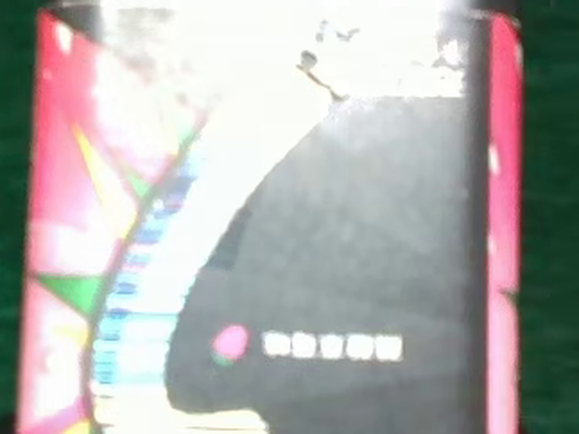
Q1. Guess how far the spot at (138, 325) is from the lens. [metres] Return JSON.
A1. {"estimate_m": 0.082}

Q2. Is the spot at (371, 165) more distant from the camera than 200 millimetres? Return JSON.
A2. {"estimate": false}

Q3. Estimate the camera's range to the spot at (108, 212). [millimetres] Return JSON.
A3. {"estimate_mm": 82}

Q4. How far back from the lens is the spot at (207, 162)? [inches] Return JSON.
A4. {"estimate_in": 3.3}

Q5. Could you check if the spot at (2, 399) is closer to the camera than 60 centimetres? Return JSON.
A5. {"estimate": true}

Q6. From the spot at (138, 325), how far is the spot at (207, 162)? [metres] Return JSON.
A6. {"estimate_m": 0.013}

